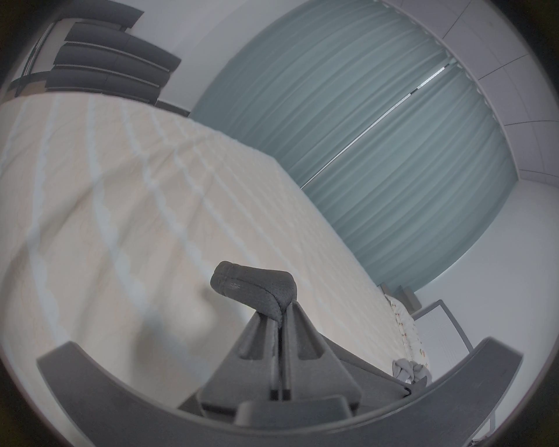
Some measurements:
How far into the scene is the spot at column 302, row 257, counting from the camera?
(1) 10 centimetres
(2) 19 centimetres
(3) 36 centimetres
3
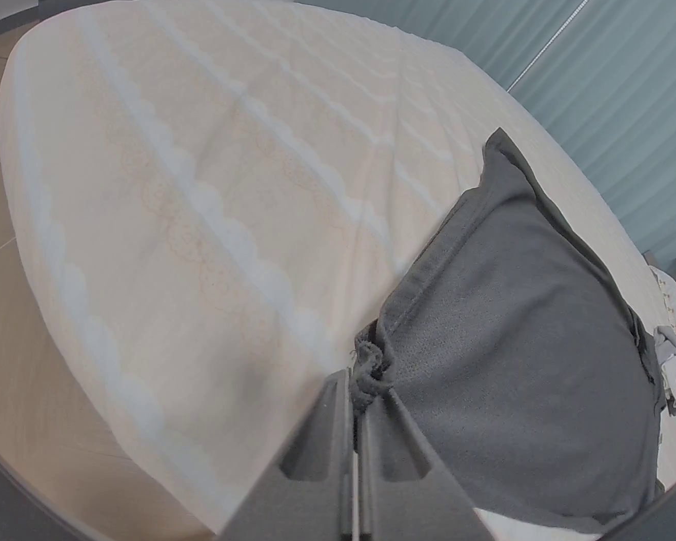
How far into the scene is the spot at column 272, row 373, counting from the camera?
(1) 11 centimetres
(2) 7 centimetres
1
